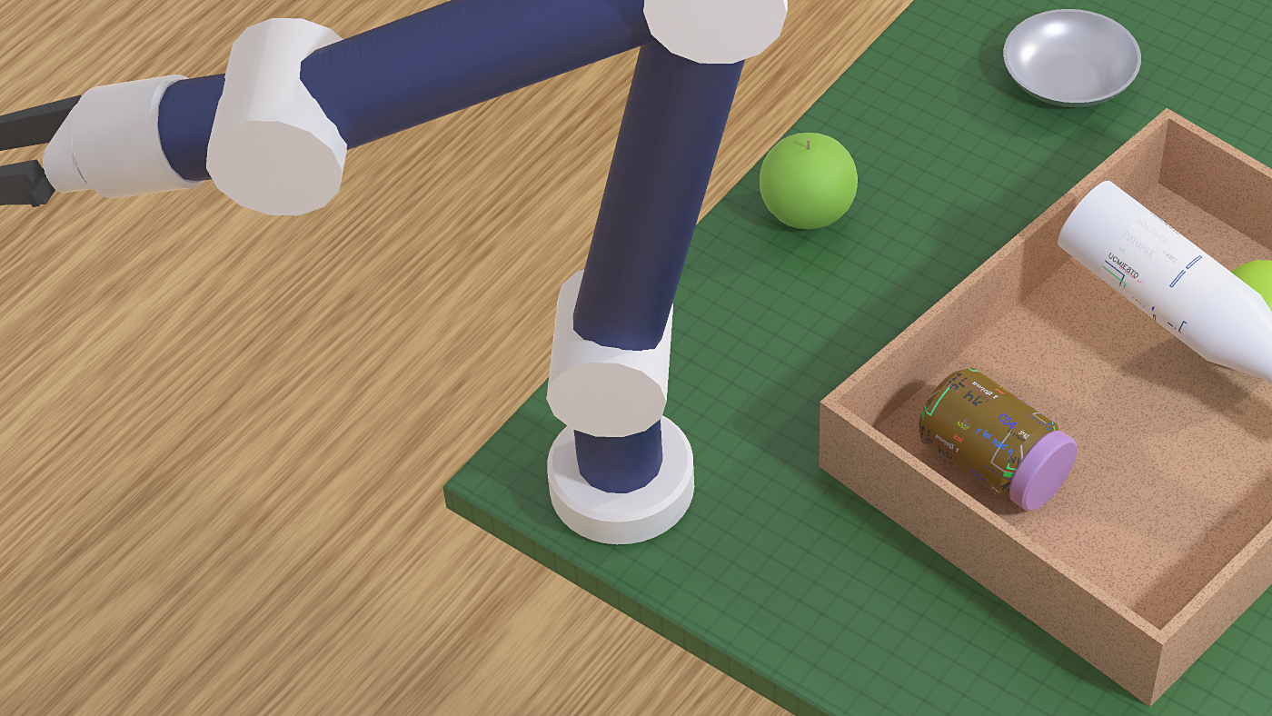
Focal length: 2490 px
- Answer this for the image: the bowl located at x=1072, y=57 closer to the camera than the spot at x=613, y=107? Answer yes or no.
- Yes
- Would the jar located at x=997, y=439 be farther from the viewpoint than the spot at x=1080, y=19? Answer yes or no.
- No
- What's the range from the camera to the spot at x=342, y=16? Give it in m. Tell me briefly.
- Roughly 3.19 metres from the viewpoint.
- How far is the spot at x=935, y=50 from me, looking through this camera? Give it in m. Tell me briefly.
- About 2.10 metres.
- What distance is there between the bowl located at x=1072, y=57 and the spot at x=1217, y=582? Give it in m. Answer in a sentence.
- That's roughly 0.59 metres.
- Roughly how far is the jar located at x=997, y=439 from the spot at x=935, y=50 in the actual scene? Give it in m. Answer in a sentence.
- I'd say 0.47 metres.
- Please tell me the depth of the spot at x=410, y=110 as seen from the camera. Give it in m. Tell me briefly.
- Approximately 1.45 metres.
